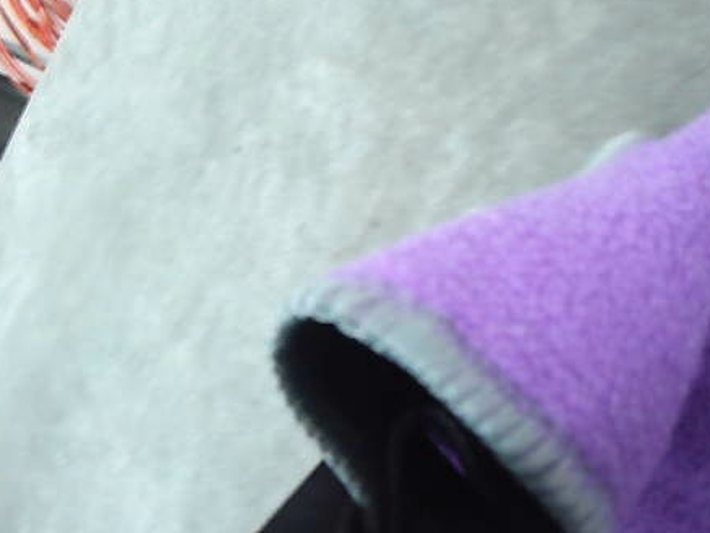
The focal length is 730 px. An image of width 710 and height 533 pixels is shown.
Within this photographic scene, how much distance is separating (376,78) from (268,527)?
20.7 centimetres

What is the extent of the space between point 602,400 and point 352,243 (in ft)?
0.586

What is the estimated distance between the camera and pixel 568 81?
205 millimetres

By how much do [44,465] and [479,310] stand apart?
366 mm

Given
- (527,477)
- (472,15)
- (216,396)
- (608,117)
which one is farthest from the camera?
(216,396)

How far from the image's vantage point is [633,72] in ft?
0.622

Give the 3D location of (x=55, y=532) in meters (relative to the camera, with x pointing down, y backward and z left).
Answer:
(0.126, -0.355, 0.142)

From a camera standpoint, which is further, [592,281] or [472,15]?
[472,15]

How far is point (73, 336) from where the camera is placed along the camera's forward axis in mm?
406

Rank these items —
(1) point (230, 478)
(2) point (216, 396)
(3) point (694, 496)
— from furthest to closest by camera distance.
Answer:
(2) point (216, 396)
(1) point (230, 478)
(3) point (694, 496)

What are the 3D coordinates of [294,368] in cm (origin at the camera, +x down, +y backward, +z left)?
(1.3, -9.3, 0.8)

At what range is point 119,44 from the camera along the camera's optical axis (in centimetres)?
48.4

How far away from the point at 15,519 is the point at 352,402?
362 millimetres

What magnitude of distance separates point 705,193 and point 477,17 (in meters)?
0.143

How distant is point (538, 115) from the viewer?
0.684 feet

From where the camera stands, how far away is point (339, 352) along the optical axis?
3.79 inches

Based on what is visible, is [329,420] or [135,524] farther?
[135,524]

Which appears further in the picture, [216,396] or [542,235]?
[216,396]

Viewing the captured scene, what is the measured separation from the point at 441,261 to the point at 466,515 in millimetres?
32

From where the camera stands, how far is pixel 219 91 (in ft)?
1.182

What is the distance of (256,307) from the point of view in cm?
28.6

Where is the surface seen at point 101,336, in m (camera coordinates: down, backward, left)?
(0.036, -0.379, 0.129)

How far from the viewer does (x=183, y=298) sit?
32.9cm
